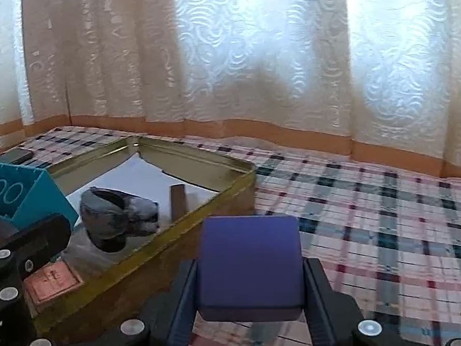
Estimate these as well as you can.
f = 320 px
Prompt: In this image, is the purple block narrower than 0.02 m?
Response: no

